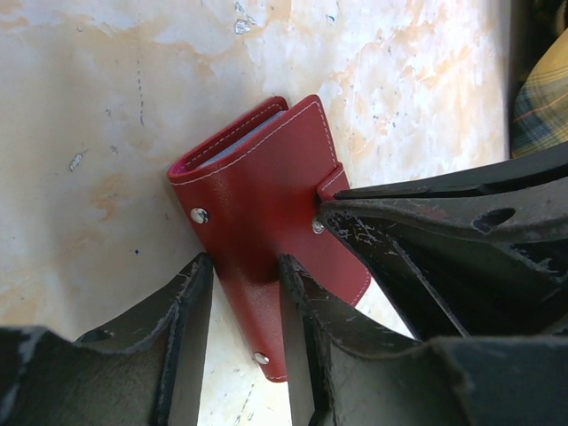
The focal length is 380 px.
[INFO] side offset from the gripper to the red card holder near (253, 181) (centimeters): right by 0.4
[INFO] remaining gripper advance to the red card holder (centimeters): 1.5
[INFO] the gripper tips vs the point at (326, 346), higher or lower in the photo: higher
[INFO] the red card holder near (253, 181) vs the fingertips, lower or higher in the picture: higher
